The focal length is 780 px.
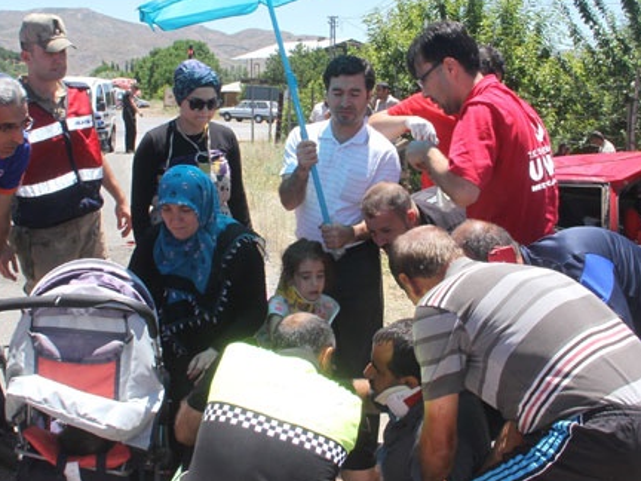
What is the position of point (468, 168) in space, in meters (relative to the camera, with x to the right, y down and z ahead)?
(0.56, -0.28, 3.00)

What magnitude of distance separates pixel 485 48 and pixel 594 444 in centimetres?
281

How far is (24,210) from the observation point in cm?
377

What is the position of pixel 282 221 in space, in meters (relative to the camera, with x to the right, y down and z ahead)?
(-0.48, -0.23, 9.73)

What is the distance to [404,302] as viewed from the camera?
6.65m

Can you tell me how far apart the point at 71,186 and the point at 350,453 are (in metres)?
2.06

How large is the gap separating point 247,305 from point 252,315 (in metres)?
0.05

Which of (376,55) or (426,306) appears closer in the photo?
(426,306)

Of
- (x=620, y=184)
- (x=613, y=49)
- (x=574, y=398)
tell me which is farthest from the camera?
(x=613, y=49)

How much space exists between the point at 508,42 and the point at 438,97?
32.6 feet

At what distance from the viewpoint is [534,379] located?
218 cm

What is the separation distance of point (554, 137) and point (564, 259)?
1044cm

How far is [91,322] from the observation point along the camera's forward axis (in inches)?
107

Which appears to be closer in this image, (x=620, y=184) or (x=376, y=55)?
(x=620, y=184)

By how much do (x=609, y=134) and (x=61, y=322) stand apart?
1099 cm

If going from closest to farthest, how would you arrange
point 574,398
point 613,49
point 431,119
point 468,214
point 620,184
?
point 574,398, point 468,214, point 431,119, point 620,184, point 613,49

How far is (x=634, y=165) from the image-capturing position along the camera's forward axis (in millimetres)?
6360

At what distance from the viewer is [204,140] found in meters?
3.90

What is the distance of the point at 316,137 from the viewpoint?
3766mm

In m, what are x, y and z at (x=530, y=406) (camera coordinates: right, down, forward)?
(0.59, 0.46, 2.20)

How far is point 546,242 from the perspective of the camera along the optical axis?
267 centimetres

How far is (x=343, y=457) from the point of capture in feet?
7.13

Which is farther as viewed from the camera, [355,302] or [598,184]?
[598,184]
